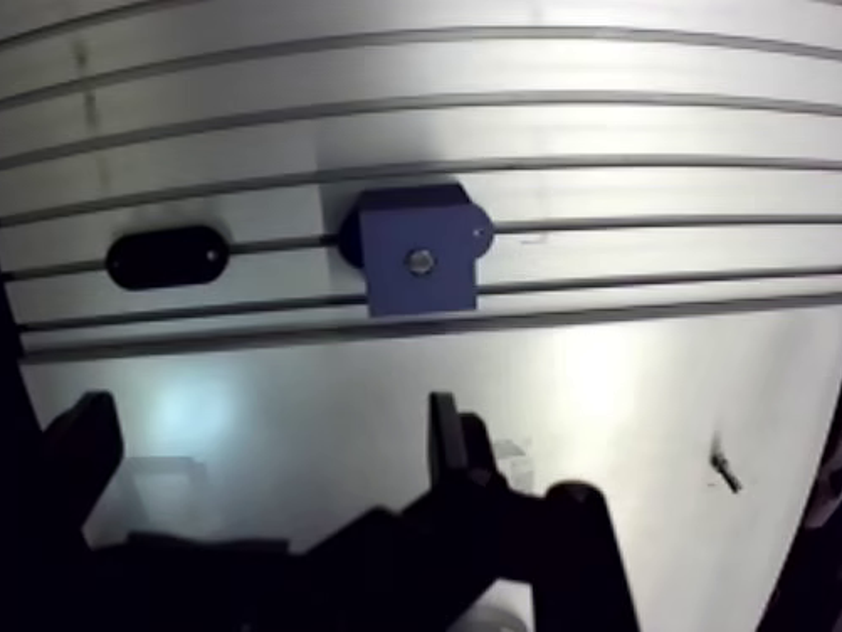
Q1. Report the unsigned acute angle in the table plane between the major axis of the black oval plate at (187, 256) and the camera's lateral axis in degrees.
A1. 1°

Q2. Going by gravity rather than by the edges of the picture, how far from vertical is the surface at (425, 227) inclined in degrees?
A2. 87°

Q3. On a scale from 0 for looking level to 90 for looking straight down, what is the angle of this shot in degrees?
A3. 69°

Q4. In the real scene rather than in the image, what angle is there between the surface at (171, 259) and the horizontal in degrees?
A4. 13°

